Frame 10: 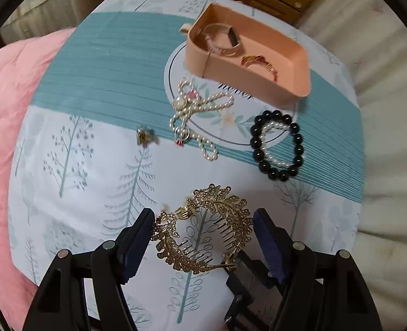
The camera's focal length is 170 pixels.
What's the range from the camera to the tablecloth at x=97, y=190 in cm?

16.9 centimetres

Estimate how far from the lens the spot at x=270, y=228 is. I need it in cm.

8.7 centimetres

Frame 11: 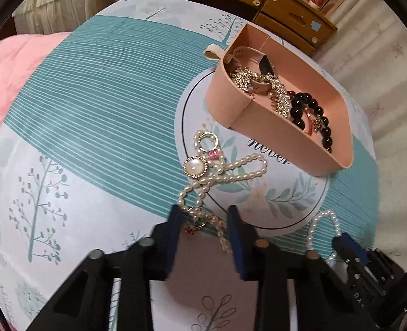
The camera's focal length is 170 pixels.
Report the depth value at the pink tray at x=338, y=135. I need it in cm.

16.9 centimetres

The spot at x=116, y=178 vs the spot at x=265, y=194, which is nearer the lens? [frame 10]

The spot at x=116, y=178

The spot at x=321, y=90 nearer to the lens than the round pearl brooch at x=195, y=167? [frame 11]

No

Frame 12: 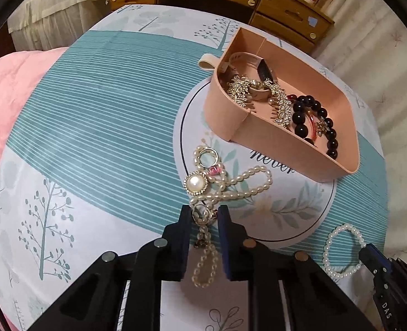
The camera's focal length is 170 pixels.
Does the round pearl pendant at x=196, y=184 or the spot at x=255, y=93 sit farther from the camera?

The spot at x=255, y=93

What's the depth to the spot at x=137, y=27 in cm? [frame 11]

17.0 centimetres

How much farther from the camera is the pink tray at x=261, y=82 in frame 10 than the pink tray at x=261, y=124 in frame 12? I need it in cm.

6.4 centimetres

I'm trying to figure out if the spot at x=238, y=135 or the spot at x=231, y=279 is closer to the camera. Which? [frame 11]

The spot at x=231, y=279

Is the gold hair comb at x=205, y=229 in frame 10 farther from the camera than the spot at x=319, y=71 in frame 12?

No

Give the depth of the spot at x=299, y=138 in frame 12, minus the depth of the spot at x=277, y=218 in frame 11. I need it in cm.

-3.3 centimetres

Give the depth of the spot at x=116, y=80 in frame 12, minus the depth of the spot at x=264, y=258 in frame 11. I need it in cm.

8.8 centimetres

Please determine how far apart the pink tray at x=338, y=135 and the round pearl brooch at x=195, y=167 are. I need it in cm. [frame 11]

19.1 centimetres

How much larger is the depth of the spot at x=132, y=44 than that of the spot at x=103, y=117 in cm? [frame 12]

3.5 centimetres

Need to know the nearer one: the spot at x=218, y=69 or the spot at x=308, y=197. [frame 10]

The spot at x=218, y=69

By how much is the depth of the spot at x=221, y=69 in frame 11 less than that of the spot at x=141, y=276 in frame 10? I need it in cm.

5.2 centimetres

